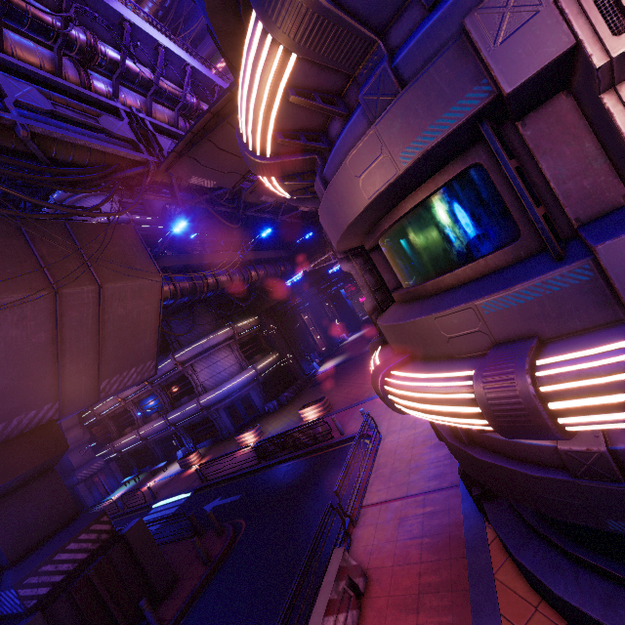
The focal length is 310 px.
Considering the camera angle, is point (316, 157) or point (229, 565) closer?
point (316, 157)

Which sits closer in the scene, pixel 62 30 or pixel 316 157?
pixel 316 157

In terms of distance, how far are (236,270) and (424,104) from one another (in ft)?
68.0

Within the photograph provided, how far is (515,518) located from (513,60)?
735 cm

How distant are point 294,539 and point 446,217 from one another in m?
11.3

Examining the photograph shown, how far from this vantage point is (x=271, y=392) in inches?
1293

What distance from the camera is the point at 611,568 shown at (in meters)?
4.34

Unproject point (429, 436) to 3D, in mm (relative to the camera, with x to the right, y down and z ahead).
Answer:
(4397, 4654, 11773)

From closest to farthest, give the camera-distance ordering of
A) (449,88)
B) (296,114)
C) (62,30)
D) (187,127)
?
1. (449,88)
2. (296,114)
3. (62,30)
4. (187,127)

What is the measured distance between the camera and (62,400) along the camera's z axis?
37.3 feet

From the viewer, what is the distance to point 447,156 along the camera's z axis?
11.6ft

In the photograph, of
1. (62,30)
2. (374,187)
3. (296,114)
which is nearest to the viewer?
(374,187)

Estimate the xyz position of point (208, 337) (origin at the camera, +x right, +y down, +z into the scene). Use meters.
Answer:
(-9.51, 2.28, 28.58)

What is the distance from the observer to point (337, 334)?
166 ft

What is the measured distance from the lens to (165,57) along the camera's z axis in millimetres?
13070

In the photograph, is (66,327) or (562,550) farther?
(66,327)

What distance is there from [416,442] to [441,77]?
459 inches

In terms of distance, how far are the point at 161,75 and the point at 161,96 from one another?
109cm

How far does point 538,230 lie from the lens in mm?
3334

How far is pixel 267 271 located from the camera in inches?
1025

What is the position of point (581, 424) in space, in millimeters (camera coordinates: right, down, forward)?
(2342, 974, 2721)

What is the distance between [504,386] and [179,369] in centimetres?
2962

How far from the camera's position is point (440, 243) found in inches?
173
